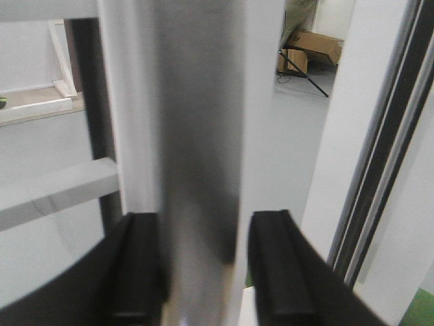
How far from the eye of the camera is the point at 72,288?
0.07 m

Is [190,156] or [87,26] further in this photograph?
[87,26]

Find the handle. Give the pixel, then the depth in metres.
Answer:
(197, 169), 0.099 metres

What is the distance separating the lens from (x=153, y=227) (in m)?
0.10

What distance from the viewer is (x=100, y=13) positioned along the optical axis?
3.68 inches

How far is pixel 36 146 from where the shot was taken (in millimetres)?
1930

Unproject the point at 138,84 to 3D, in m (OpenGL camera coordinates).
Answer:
(-0.019, 0.017, -0.090)

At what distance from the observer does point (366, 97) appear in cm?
31.9

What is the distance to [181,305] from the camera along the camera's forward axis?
10.5cm

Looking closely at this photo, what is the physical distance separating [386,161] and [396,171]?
13 mm

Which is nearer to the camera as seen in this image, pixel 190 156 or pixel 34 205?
pixel 190 156

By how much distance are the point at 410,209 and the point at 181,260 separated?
32.9cm

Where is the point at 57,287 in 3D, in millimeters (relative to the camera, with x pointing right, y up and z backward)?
(-32, -29, -72)

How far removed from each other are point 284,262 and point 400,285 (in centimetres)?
36.7

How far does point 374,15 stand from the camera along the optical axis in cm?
29.3

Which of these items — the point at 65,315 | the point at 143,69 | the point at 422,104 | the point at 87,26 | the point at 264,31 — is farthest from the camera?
the point at 422,104

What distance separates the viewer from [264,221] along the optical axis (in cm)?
9.9

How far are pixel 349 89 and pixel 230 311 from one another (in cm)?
27.1
